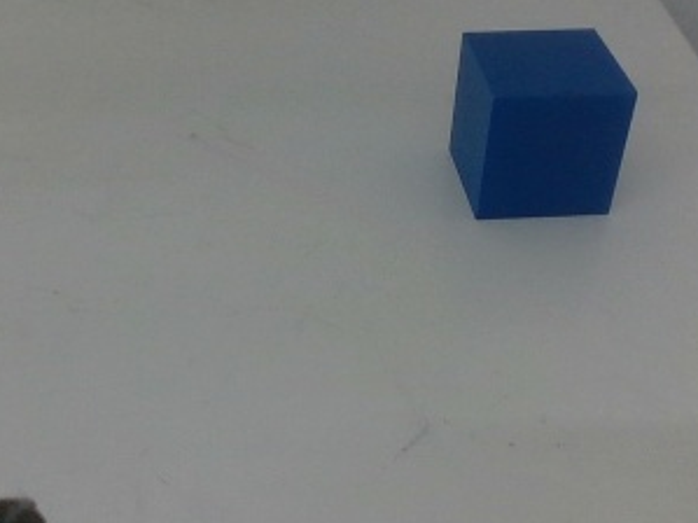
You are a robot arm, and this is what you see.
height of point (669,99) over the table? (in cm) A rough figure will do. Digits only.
0

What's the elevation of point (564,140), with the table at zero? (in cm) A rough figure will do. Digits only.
3

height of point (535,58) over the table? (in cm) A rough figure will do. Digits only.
5

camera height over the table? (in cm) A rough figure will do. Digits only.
22

